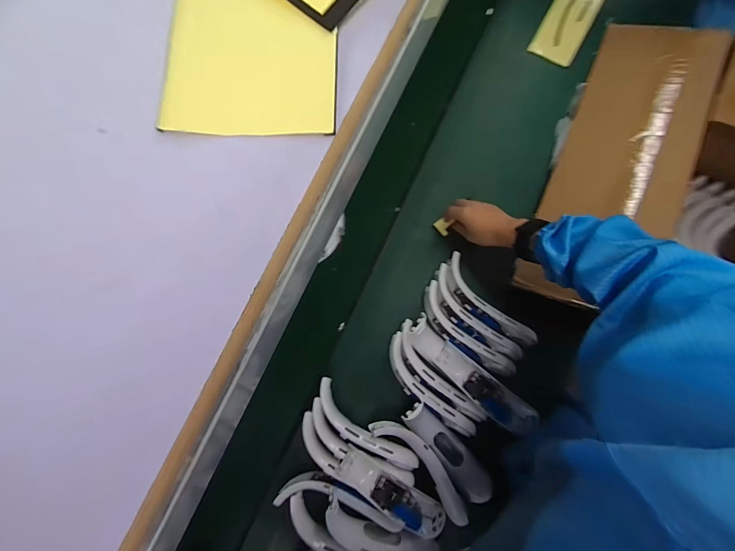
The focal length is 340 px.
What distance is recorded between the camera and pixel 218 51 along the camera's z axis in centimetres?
18.8

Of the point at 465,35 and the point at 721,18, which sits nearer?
the point at 465,35

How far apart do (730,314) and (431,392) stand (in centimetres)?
37.0

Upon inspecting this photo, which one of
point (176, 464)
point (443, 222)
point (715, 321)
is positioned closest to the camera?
point (176, 464)

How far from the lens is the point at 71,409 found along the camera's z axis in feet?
0.841

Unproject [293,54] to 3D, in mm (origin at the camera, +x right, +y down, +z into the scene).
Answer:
(-47, -141, 213)

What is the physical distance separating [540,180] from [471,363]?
38.9 cm

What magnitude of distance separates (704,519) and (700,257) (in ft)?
0.827

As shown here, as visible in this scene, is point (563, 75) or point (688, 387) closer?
point (688, 387)

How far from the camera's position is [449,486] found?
508mm

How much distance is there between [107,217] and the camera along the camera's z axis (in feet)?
0.945

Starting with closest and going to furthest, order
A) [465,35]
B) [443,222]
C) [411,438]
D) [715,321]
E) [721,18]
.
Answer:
1. [715,321]
2. [411,438]
3. [443,222]
4. [465,35]
5. [721,18]

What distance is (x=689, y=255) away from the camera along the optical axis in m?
0.313

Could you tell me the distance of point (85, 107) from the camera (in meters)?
0.268

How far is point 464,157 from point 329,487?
676 millimetres

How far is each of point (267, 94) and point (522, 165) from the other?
0.607 meters

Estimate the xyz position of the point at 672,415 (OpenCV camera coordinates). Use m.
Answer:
(0.188, 0.086, 0.206)

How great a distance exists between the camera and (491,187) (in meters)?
0.714

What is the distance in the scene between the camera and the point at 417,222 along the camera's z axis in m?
0.635

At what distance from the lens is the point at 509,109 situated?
2.262 feet

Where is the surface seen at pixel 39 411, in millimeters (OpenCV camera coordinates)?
(-227, 94, 232)

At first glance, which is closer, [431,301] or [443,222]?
[431,301]

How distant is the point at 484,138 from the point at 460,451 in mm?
609
